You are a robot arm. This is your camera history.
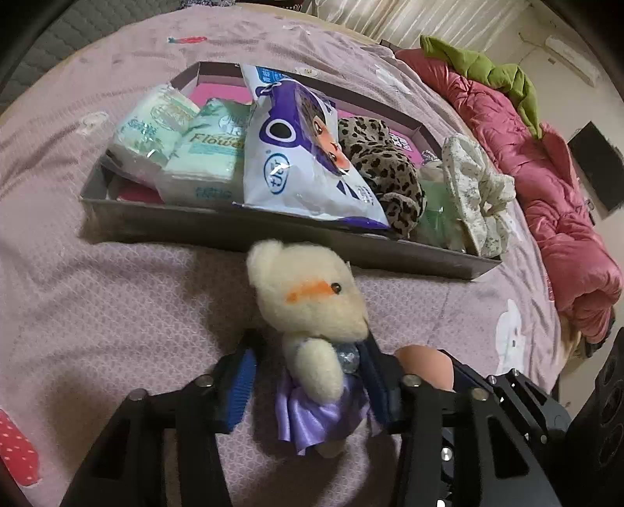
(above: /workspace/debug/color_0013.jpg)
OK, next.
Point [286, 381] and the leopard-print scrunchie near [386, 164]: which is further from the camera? the leopard-print scrunchie near [386, 164]
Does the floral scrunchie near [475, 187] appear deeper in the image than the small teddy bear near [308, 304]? yes
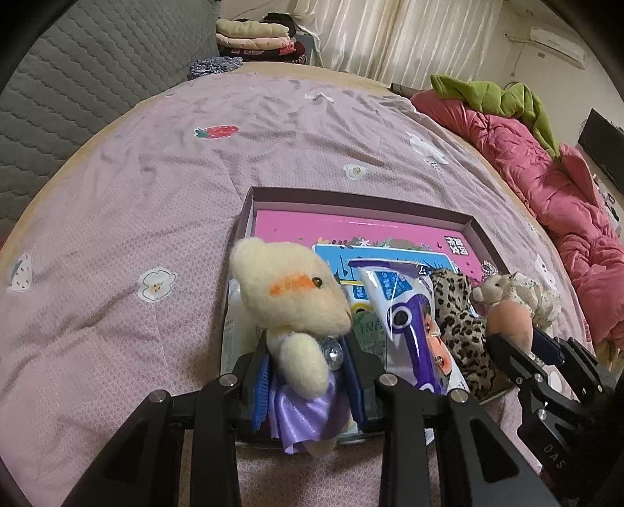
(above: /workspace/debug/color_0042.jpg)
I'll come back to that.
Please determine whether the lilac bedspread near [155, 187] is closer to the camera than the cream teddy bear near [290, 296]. no
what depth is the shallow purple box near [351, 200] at 259 millimeters
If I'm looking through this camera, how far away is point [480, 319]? 143 millimeters
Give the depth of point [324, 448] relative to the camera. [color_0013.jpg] 90 millimeters
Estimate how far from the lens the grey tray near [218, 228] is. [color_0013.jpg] 101 millimeters
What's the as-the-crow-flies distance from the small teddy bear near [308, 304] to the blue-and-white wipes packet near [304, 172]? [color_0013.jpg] 48 millimeters
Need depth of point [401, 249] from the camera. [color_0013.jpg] 128 millimeters
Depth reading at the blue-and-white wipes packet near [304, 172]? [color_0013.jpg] 80 millimeters
